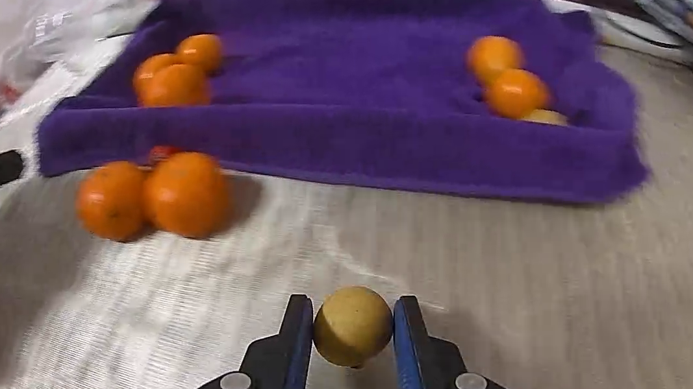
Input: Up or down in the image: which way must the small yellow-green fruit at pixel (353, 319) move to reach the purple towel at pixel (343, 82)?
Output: up
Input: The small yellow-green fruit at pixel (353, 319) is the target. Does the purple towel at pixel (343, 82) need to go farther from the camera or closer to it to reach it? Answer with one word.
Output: closer
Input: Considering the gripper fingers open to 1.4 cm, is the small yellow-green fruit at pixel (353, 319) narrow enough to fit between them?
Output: No.
